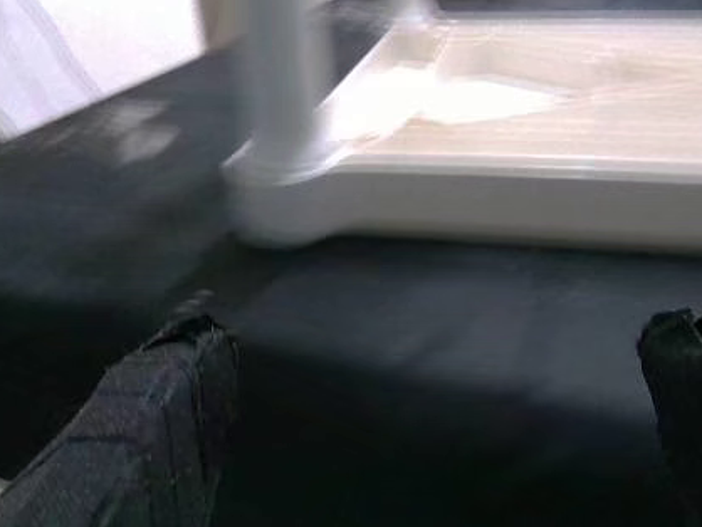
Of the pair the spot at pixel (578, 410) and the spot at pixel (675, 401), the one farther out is the spot at pixel (578, 410).
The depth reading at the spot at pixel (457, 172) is 25.9 centimeters.
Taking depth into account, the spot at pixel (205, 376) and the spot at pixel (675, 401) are 6.4 centimeters apart.
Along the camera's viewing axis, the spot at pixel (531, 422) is 18.2 centimeters out.
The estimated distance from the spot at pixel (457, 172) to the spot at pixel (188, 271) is 10.8 centimeters.
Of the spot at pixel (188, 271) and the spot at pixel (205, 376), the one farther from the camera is the spot at pixel (188, 271).
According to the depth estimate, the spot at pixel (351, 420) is 20.4 centimeters from the camera.
